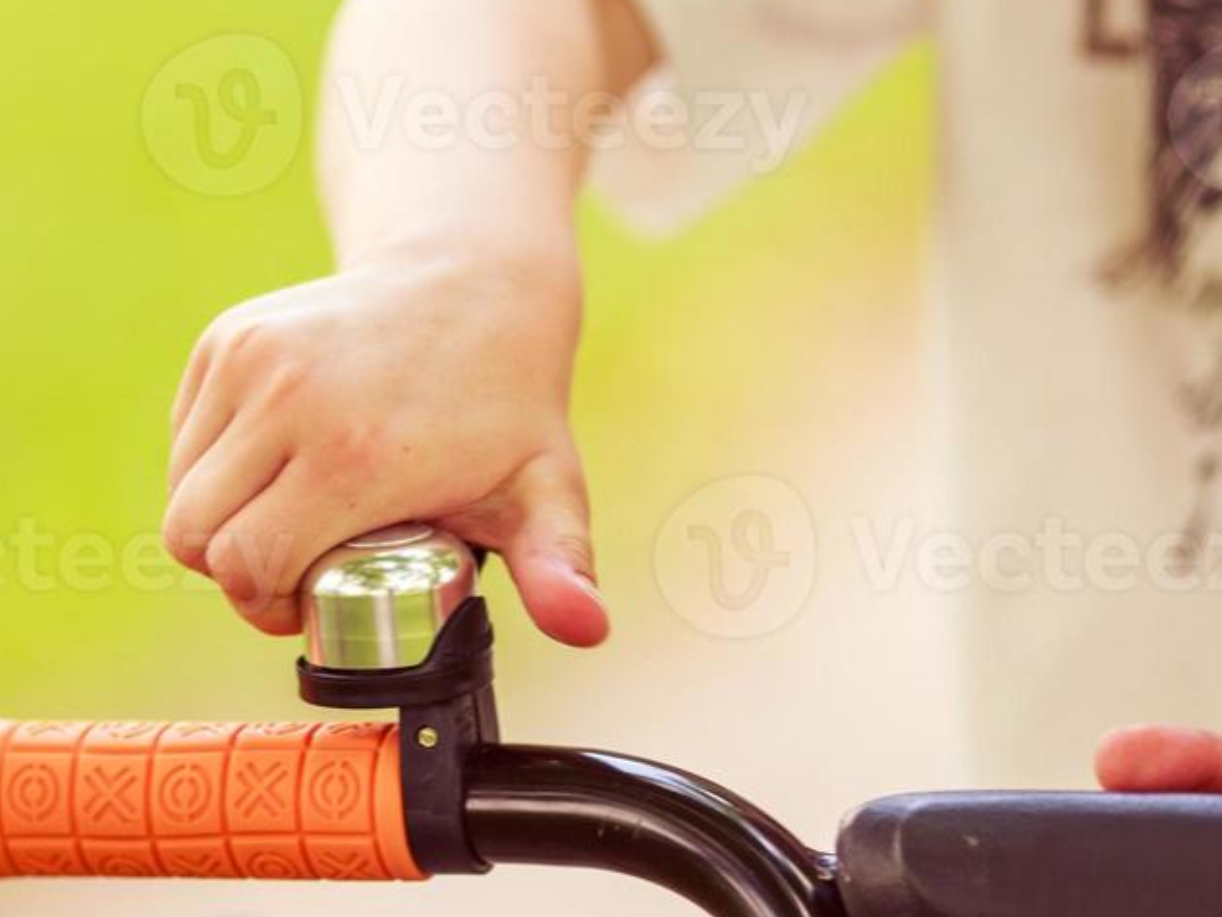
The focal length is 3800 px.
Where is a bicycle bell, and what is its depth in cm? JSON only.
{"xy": [385, 597], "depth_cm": 71.2}
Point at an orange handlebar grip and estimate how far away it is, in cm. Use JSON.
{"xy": [138, 800], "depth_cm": 73.9}
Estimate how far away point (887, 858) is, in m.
0.674
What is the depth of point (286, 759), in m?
0.731
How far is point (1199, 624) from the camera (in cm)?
103.2
